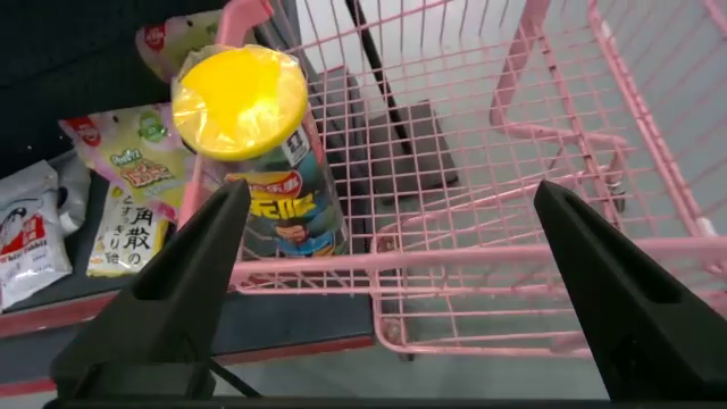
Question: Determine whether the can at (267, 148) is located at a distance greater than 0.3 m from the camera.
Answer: no

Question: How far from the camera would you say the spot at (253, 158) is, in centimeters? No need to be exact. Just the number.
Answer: 19

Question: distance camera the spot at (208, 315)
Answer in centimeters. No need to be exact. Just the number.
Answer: 9

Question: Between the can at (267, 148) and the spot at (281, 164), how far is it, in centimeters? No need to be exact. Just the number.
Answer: 2

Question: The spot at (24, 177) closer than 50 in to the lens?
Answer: yes

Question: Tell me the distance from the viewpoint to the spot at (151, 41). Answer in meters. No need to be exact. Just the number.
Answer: 0.49

